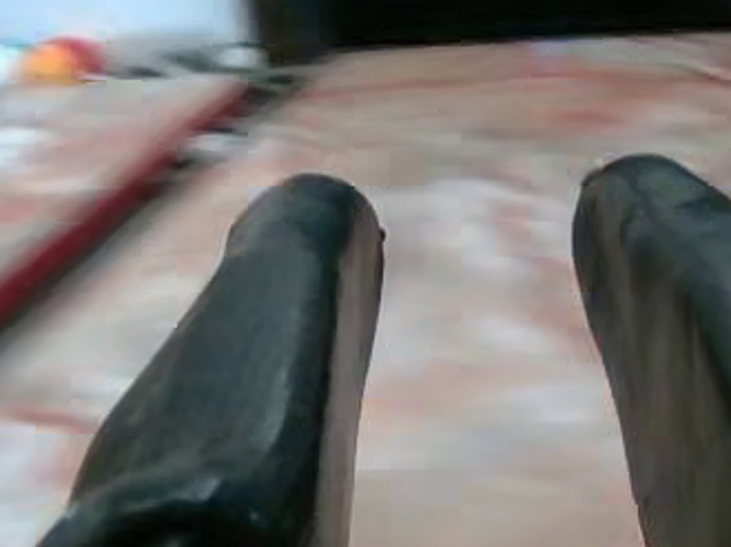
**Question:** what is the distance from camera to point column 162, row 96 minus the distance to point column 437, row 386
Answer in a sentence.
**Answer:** With point column 437, row 386 set to zero depth, point column 162, row 96 sits at 61.4 centimeters.

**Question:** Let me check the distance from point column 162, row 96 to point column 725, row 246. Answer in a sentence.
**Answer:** A straight line from point column 162, row 96 to point column 725, row 246 would be 92.8 centimeters long.

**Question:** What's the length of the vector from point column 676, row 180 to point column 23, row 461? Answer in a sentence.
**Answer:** Point column 23, row 461 lies at a distance from point column 676, row 180 of about 30.6 centimeters.

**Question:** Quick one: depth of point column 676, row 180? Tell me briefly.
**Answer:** Point column 676, row 180 is at a depth of 8.6 centimeters.

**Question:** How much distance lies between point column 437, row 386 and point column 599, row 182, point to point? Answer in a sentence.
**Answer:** The estimated distance from point column 599, row 182 to point column 437, row 386 is 24.8 centimeters.

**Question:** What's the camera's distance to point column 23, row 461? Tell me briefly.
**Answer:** Point column 23, row 461 sits 33.7 centimeters from the camera.

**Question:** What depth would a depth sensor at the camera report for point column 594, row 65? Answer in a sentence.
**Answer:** In this image, the depth of point column 594, row 65 is roughly 86.8 centimeters.

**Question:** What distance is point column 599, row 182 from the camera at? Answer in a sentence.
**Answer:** The z-distance from the camera to point column 599, row 182 is 9.6 centimeters.

